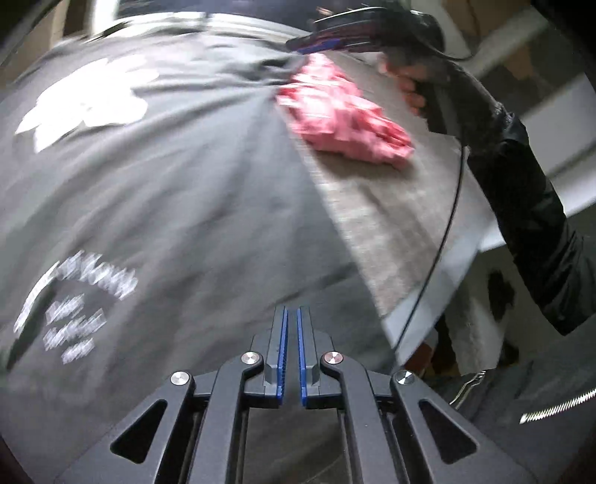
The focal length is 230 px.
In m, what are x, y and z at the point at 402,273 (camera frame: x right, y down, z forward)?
(0.133, 0.029, 0.261)

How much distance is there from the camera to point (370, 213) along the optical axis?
265mm

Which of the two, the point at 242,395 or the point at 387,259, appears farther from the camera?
the point at 387,259

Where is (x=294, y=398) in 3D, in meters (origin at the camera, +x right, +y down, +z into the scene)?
(-0.001, 0.112, 0.147)

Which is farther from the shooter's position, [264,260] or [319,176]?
[319,176]

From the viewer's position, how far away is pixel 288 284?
175 millimetres

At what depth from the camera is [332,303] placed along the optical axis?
0.608ft

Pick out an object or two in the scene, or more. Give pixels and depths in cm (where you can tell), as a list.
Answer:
- dark grey T-shirt [167,179]: 15.8 cm
- black cable [446,231]
- crumpled pink garment [346,115]: 24.2 cm
- grey woven tabletop [390,223]: 28.0 cm

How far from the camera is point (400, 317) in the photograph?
23.5 centimetres

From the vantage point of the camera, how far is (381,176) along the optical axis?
0.307 meters

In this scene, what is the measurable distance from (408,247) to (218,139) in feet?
0.869

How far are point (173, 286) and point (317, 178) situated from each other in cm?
17.9

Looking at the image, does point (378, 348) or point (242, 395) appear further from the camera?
point (378, 348)

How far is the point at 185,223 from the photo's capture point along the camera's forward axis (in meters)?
0.155

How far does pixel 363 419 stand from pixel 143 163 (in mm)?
216

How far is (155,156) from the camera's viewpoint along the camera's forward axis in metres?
0.158

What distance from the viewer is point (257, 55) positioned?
0.257 m

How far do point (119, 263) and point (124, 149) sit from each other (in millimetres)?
105
